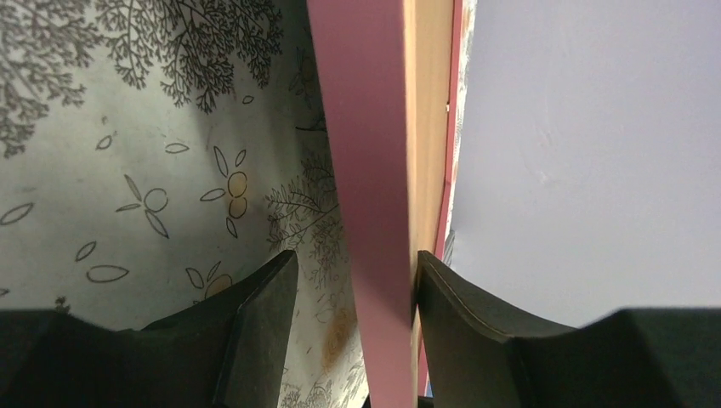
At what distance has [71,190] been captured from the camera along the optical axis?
2.99 inches

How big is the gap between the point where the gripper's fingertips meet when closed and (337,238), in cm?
6.0

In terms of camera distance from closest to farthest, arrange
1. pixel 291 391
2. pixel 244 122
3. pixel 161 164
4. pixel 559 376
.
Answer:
pixel 559 376 → pixel 161 164 → pixel 244 122 → pixel 291 391

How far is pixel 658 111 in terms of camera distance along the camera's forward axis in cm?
57.9

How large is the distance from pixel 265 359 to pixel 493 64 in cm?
67.8

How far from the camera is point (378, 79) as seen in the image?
0.268 ft

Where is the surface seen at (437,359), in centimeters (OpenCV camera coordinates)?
(2.1, 4.2, 10.2)

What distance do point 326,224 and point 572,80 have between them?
0.604 metres

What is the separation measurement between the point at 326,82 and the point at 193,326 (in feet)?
0.196

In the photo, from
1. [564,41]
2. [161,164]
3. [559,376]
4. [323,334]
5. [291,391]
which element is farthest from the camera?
[564,41]

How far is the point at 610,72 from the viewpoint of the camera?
588 mm

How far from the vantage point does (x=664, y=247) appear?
24.86 inches

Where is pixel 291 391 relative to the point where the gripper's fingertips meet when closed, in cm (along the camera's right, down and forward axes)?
(-3.4, 7.5, 3.6)

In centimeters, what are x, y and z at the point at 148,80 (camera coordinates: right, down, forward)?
(-5.2, -3.1, 8.8)

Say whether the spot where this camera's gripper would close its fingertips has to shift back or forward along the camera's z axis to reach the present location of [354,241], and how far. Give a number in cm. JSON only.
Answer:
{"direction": "back", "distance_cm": 3.6}

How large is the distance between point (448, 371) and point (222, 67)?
0.105 m

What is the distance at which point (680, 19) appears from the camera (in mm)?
537

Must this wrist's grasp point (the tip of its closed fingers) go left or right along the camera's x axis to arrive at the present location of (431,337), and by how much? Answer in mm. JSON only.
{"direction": "right", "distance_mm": 23}

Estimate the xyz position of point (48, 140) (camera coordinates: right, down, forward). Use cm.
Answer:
(-6.1, -1.3, 7.0)

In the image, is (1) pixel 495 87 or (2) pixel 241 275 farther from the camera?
(1) pixel 495 87

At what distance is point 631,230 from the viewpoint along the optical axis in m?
0.645

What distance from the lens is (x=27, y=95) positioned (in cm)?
6.7

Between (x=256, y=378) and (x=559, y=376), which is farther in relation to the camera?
(x=256, y=378)

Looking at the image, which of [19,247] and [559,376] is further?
[19,247]

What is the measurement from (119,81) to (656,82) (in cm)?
73.1

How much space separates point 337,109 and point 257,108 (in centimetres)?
5.0

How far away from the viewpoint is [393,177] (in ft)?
0.316
